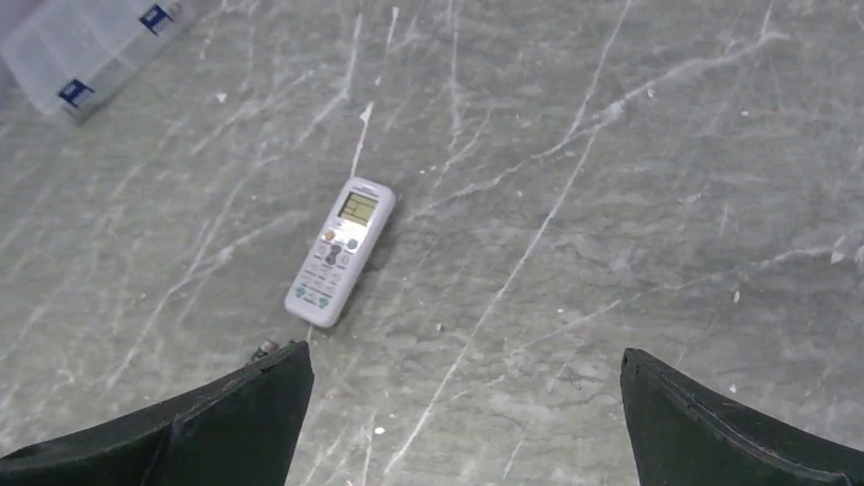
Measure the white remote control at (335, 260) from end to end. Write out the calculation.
Physical size ~ 13.0 cm
Endpoints: (306, 319), (374, 182)
Apparent size = sqrt((374 - 306)**2 + (319 - 182)**2) = 153 px
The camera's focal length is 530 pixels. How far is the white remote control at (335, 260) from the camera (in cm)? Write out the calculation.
Distance = focal length * physical size / apparent size = 530 * 13.0 / 153 = 45.0 cm
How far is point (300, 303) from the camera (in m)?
0.45
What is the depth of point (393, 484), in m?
0.41
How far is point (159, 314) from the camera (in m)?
0.50
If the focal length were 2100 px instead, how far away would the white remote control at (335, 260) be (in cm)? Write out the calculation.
Distance = focal length * physical size / apparent size = 2100 * 13.0 / 153 = 178.4 cm
